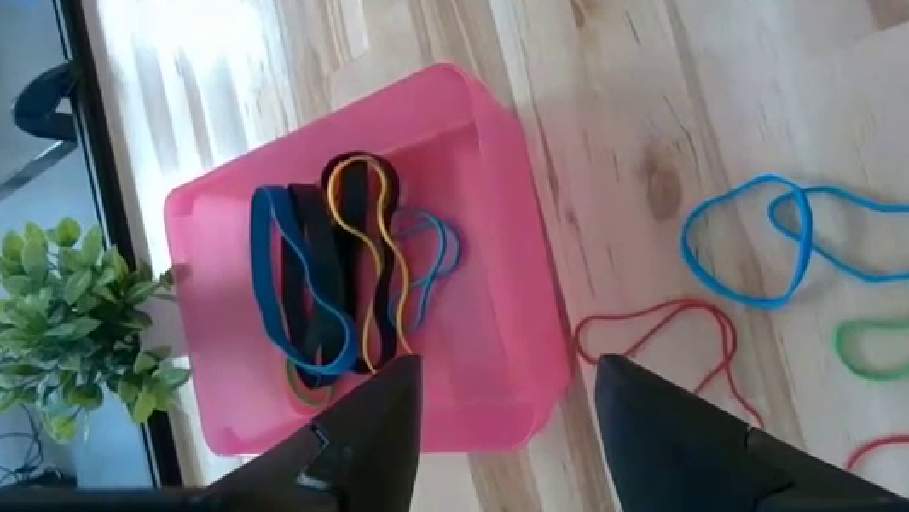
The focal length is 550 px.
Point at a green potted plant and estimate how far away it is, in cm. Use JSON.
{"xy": [46, 342], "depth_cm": 34.6}
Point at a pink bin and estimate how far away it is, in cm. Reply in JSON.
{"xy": [434, 123], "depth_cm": 32.7}
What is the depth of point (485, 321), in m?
0.333
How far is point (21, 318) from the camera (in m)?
0.333
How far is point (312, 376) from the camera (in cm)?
38.3
